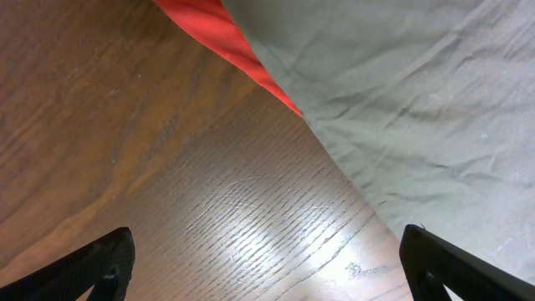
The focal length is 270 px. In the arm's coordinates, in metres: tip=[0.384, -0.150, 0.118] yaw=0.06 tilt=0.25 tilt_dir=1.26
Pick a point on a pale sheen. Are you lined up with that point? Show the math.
Pale sheen: at (276, 208)
Where the gripper would land: (251, 162)
Offset right in the picture ~ 0.022 m
Offset up in the picture ~ -0.041 m
Picture right, in the arm's axes = (cos(yaw), sin(yaw)) = (cos(0.06), sin(0.06)) = (0.998, 0.060)
Picture up, in the arm's axes = (-sin(yaw), cos(yaw)) = (-0.060, 0.998)
Move = offset right * picture right + offset up * picture up = 0.022 * (0.998, 0.060) + (-0.041) * (-0.060, 0.998) = (0.024, -0.040) m
Target = tip + move = (0.384, -0.150) + (0.024, -0.040) = (0.408, -0.190) m
Length of the move = sqrt(0.024**2 + (-0.040)**2) = 0.047 m
Lined up (within 0.02 m)? 0.047 >= 0.02, so no
